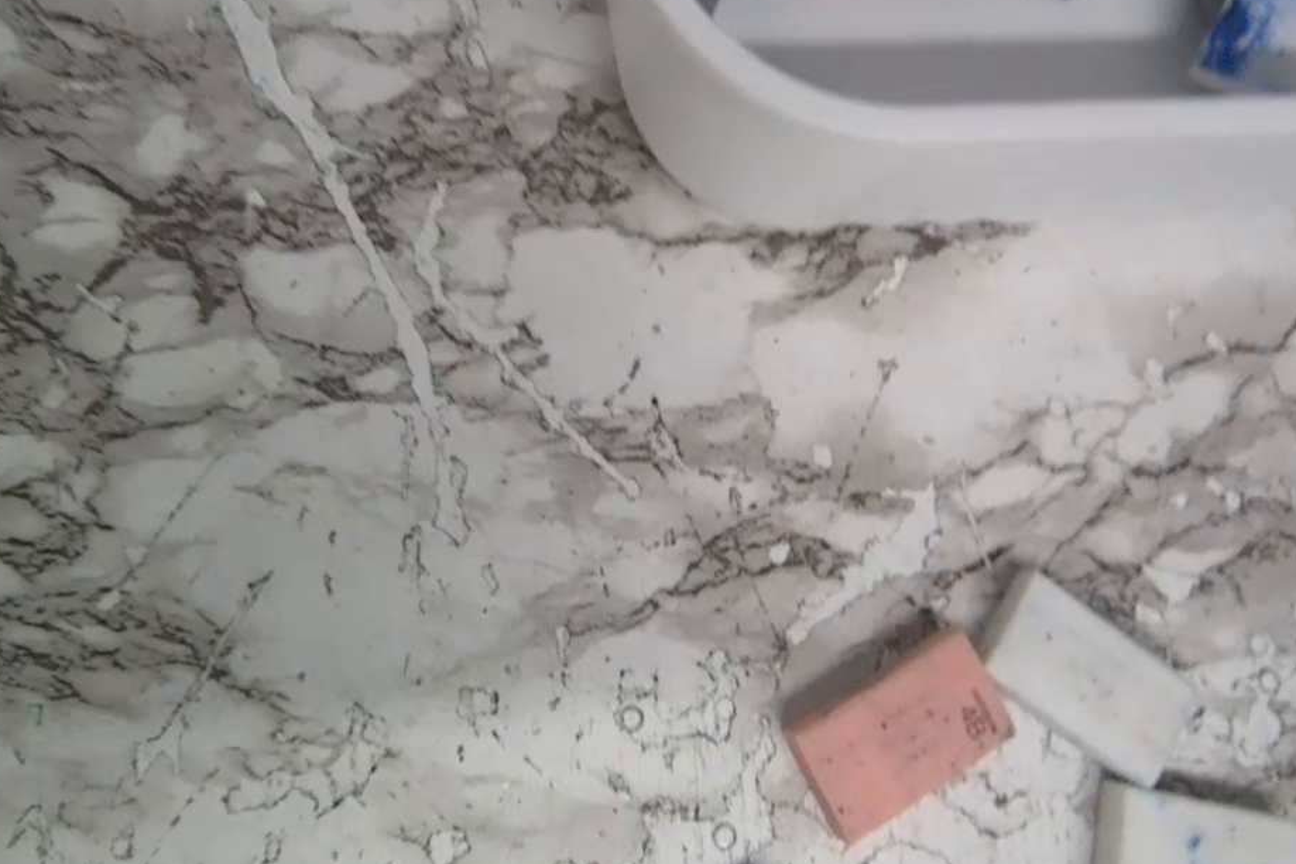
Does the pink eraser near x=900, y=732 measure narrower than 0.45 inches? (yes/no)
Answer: No.
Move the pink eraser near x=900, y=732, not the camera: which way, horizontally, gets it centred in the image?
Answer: left
